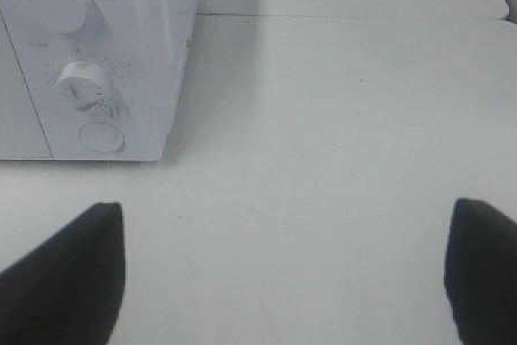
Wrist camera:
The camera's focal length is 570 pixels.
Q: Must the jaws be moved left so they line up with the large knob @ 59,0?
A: Yes.
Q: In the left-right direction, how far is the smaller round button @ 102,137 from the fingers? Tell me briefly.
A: Around 0.15m left.
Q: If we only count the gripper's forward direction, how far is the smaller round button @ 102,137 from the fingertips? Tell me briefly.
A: The smaller round button @ 102,137 is 0.33m ahead.
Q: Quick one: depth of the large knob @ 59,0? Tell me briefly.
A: 0.36m.
